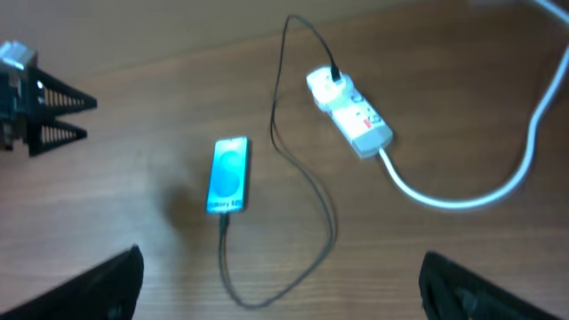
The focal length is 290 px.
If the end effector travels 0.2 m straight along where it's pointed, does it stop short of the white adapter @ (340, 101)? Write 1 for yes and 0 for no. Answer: 1
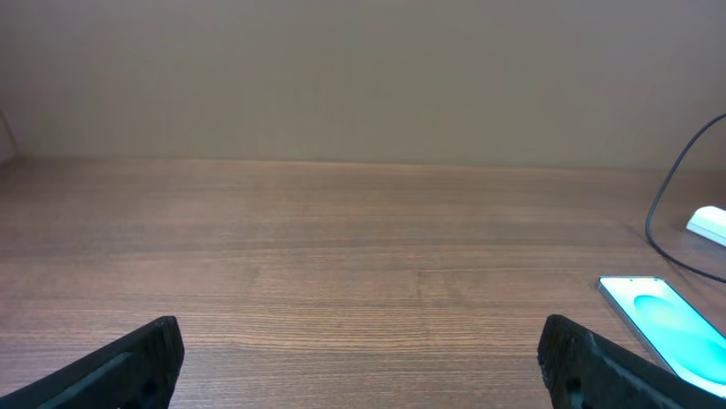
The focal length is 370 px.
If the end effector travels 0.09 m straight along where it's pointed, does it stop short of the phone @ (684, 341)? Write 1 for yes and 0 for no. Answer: 1
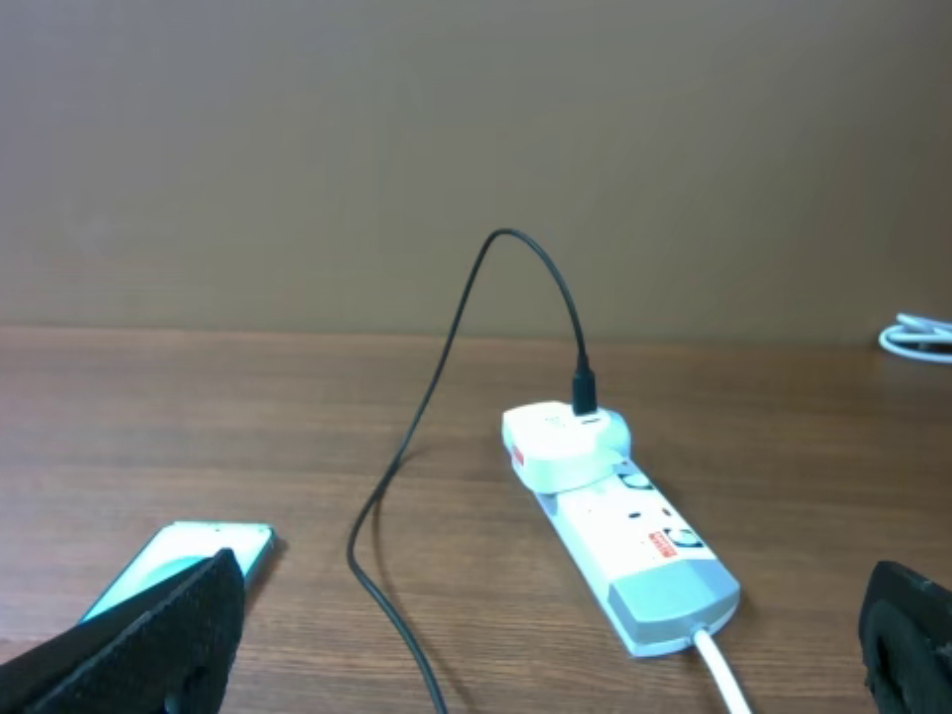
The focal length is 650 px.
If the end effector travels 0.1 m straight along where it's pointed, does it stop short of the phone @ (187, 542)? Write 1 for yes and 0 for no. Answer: 1
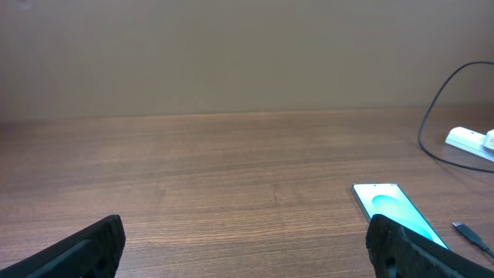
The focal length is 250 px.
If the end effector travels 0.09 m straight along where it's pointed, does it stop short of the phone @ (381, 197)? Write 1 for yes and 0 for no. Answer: 1
